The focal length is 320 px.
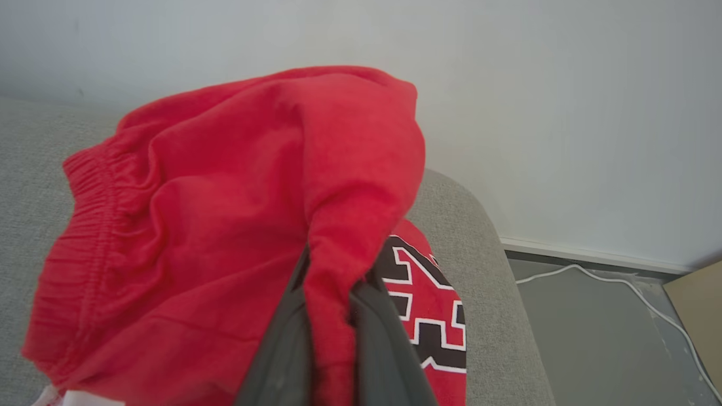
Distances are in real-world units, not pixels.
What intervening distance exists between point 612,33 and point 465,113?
20.5 cm

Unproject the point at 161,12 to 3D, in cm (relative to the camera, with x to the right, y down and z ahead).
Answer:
(-23.8, -22.8, 37.0)

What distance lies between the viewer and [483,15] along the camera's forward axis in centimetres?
39.9

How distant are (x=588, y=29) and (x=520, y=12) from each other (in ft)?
0.326

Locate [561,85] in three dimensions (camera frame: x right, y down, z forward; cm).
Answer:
(29.2, -17.2, 48.2)

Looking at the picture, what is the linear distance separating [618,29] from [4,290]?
0.674m

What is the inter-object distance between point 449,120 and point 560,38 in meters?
0.175

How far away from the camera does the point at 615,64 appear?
0.461 meters

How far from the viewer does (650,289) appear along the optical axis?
90.9 cm

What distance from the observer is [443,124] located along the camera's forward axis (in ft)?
1.736

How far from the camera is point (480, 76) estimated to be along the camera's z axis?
0.466 m

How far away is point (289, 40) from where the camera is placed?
15.95 inches

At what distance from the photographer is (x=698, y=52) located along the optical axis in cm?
44.4

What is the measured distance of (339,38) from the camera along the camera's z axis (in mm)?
408

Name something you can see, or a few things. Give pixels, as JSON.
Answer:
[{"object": "white cord", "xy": [651, 308]}]
